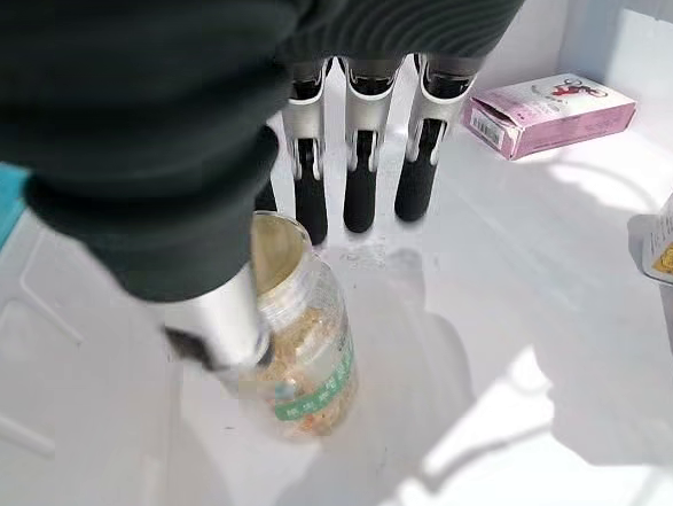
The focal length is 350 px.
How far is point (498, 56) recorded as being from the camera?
0.302 meters

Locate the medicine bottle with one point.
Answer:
(304,350)

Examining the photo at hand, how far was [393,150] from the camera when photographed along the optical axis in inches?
11.48

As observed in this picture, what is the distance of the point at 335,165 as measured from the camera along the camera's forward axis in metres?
0.281

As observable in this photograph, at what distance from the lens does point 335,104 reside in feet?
0.967

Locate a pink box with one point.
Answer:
(549, 111)
